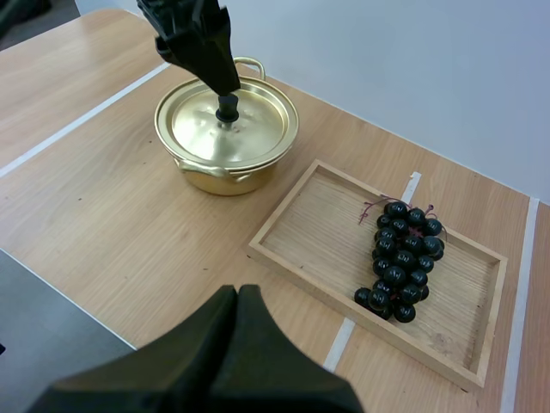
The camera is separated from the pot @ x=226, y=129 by 38 cm.
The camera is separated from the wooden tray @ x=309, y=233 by 40 cm.
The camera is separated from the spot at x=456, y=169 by 50 cm.
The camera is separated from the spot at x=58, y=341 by 93 cm.
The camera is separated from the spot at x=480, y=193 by 47 cm.
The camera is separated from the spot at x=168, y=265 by 36 cm.
